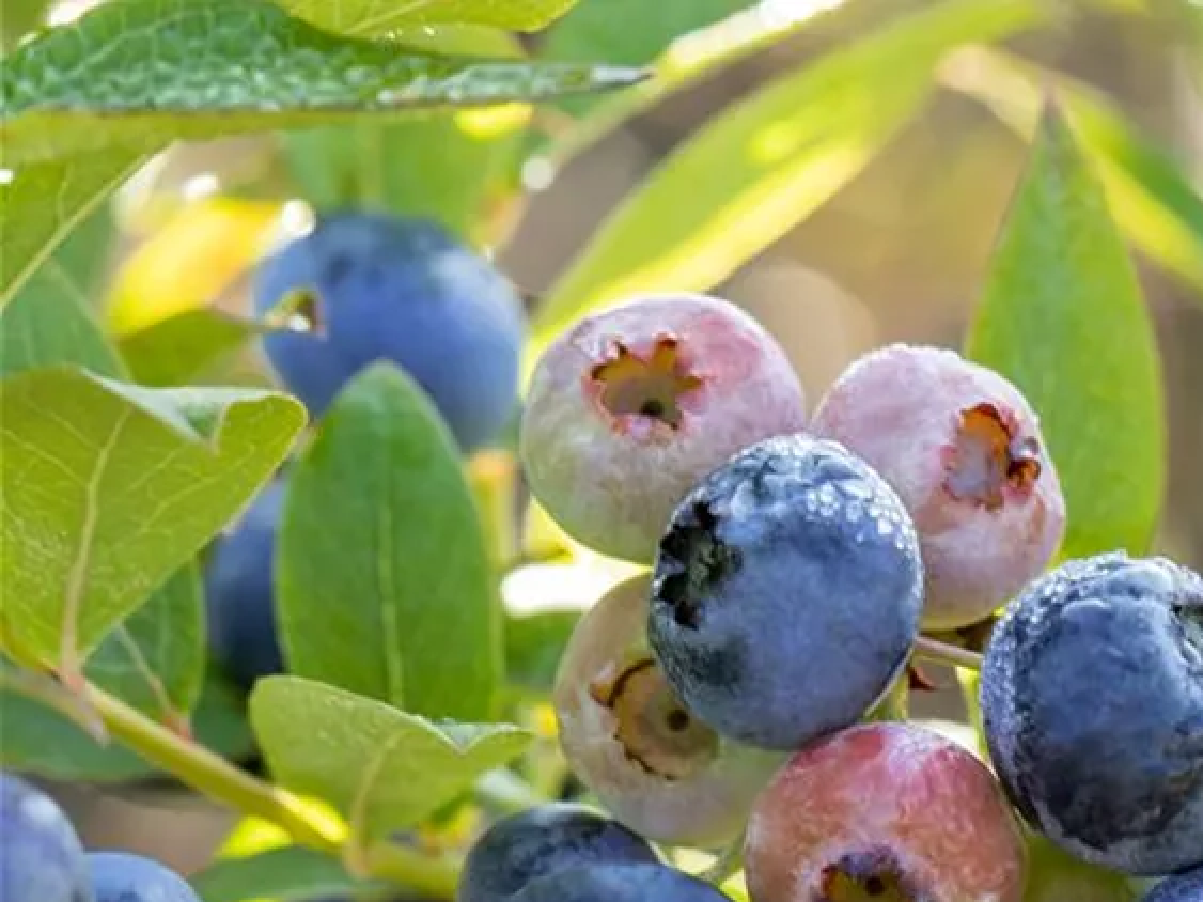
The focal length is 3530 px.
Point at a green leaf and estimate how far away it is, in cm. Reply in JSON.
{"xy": [1080, 345], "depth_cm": 20.0}
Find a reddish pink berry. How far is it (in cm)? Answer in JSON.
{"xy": [885, 862], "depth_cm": 15.8}
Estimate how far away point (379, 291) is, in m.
0.219
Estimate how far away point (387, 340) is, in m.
0.217
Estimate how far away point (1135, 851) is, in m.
0.158
